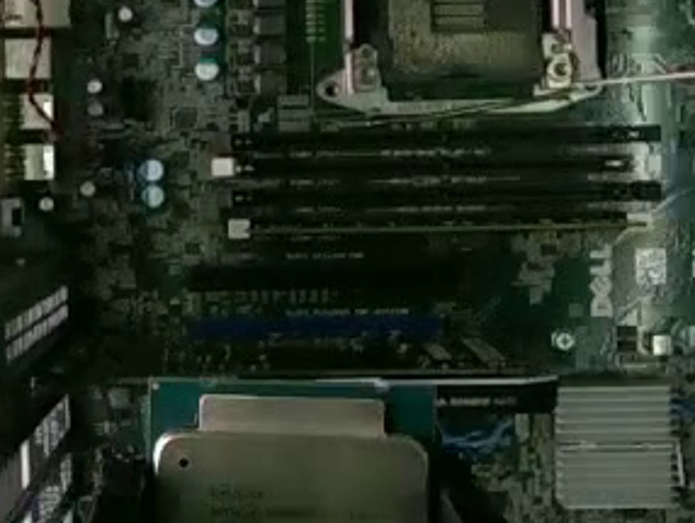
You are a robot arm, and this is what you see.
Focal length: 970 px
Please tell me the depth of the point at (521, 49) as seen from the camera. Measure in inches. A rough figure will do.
14 inches

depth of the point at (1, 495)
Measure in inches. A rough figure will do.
10 inches

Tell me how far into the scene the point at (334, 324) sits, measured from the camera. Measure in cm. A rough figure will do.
35 centimeters

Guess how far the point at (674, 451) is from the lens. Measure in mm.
369 millimeters

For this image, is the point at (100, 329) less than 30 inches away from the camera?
yep

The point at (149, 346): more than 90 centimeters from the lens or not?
nope

